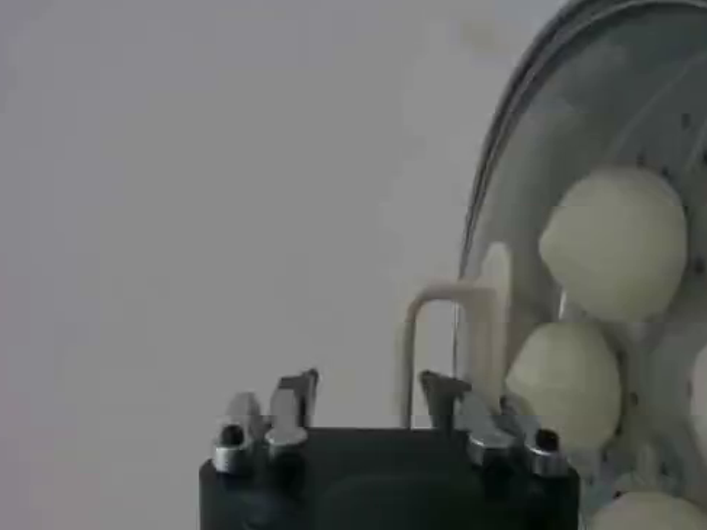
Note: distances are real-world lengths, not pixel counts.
**Tell me the distance between point x=2, y=298 and point x=495, y=58. Reply in plain English.**
My estimate is 24.9 in.

**In the actual world, point x=383, y=385 is how far from point x=292, y=449? Reply in plain English.**
Close to 16.4 in.

**Please give distance of point x=97, y=31 from point x=150, y=63. Reply in plain English.**
My estimate is 2.9 in.

**Determine whether point x=292, y=449 or point x=495, y=58 is closer to the camera. Reply in plain English.**
Closer: point x=292, y=449

**Estimate the distance from the camera to point x=6, y=167. Reply in plain English.**
Roughly 21.5 in.

**Depth estimate for point x=383, y=385, please. Reply in plain English.**
Approximately 21.1 in.

